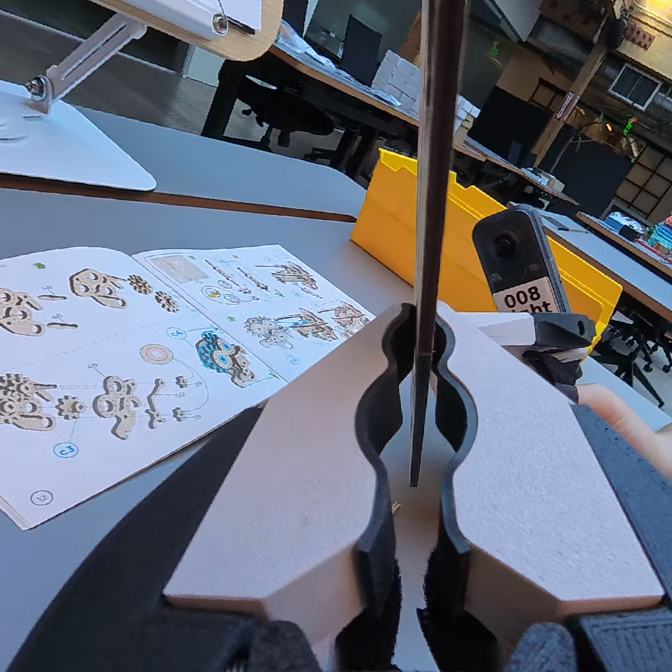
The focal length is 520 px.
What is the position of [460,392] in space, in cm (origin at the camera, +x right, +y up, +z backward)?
(2.5, -1.1, -9.6)

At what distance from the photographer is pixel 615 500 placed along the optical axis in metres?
0.07

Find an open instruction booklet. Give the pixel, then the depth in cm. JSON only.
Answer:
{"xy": [73, 359], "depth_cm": 26.0}

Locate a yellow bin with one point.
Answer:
(410,232)

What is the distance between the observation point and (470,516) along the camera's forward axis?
7.1 centimetres

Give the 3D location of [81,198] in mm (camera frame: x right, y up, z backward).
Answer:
(-164, 91, -399)

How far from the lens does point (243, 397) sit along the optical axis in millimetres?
279

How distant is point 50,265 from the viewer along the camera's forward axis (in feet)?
1.00

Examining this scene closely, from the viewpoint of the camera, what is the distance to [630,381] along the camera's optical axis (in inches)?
120.22

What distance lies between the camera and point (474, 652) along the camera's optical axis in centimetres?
20.2

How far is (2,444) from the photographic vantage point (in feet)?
0.70

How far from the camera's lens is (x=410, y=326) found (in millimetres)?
123
